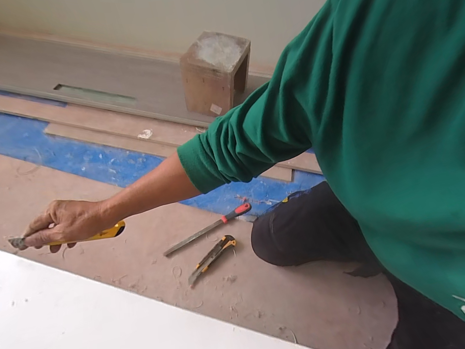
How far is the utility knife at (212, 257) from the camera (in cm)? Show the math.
Edges: (188, 280), (234, 237)
Actual size across the line of sight ≈ 18.0 cm
Size in the image = √((234 - 188)² + (280 - 237)²) = 63 px
Focal length ≈ 230 px
Distance = focal length × actual size / size in the image = 230 × 18.0 / 63 = 65.7 cm
